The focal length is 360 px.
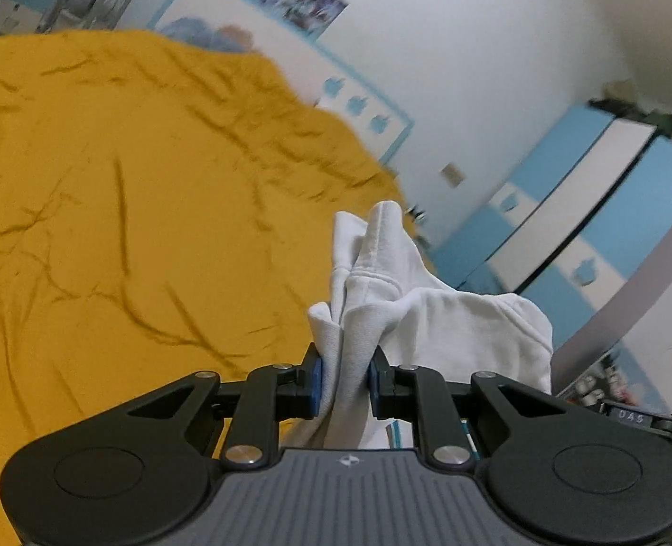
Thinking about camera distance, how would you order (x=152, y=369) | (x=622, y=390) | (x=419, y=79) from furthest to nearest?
(x=419, y=79)
(x=622, y=390)
(x=152, y=369)

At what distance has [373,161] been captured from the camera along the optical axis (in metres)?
1.51

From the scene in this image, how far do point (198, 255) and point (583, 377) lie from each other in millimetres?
1852

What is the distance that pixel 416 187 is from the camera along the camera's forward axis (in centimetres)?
208.6

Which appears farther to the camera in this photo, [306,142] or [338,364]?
[306,142]

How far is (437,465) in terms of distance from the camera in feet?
0.19

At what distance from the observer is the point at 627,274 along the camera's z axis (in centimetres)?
119.7

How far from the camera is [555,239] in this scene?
63.14 inches

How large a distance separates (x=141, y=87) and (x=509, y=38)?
1996 mm

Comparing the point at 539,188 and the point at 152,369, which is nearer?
the point at 152,369

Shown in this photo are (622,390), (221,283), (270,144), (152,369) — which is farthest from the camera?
(622,390)

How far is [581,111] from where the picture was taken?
1735 mm

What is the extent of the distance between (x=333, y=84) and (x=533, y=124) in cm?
134.2

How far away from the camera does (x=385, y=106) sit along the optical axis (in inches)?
69.38

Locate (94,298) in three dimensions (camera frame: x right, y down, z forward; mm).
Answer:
(-233, 25, 281)

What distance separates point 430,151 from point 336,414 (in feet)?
6.82

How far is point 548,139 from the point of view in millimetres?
1913

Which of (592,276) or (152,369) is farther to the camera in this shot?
(592,276)

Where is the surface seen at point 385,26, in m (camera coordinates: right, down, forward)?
(0.255, -1.319, 1.541)

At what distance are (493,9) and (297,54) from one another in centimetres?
119.8

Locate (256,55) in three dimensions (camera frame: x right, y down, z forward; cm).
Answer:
(-34.4, -91.7, 126.3)

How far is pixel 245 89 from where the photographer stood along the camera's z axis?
1.19 meters

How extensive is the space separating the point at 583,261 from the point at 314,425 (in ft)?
5.81
